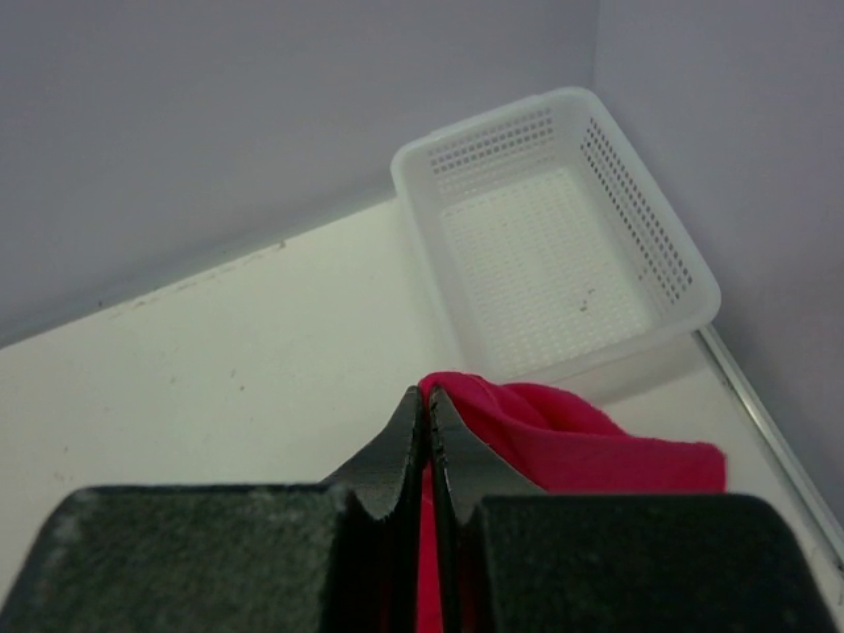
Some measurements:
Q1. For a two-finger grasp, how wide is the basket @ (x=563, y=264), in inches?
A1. 10.3in.

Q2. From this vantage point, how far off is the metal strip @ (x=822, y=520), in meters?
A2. 0.487m.

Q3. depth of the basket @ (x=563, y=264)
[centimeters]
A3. 64.2cm.

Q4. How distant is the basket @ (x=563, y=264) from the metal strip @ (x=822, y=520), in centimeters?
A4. 36.8cm.

